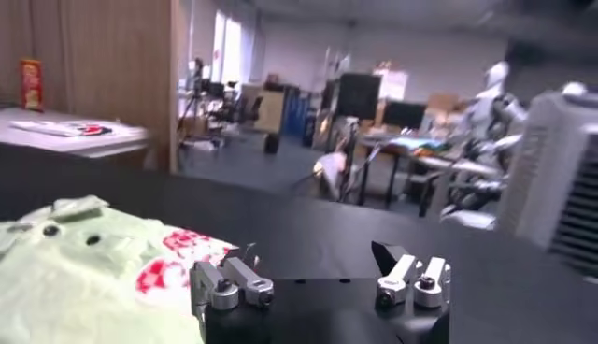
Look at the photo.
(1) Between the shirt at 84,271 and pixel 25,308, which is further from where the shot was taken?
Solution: The shirt at 84,271
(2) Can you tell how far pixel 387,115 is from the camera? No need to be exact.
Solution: Approximately 393 cm
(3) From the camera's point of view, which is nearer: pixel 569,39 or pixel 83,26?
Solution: Pixel 83,26
